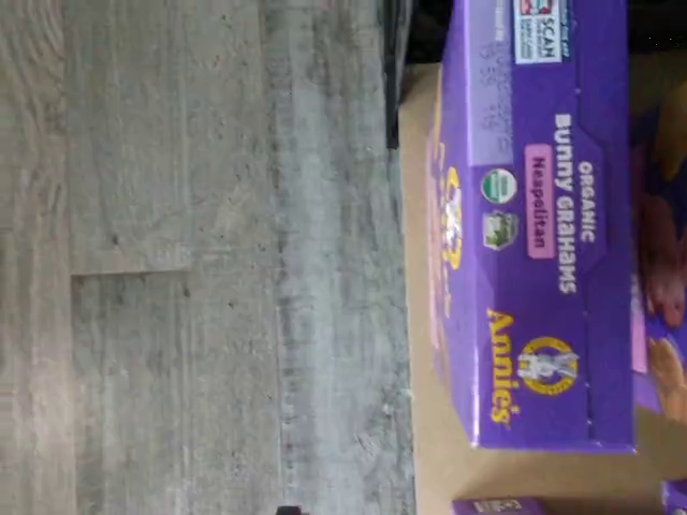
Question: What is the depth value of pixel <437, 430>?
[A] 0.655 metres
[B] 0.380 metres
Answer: B

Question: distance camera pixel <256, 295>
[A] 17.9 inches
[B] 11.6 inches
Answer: A

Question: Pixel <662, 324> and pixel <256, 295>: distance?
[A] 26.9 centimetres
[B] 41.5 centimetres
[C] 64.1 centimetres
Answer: A

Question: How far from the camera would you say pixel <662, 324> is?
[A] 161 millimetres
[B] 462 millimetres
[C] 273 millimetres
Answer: C

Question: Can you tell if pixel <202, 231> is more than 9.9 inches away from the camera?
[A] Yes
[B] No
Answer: A

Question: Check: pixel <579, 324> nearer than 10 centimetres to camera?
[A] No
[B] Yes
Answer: A

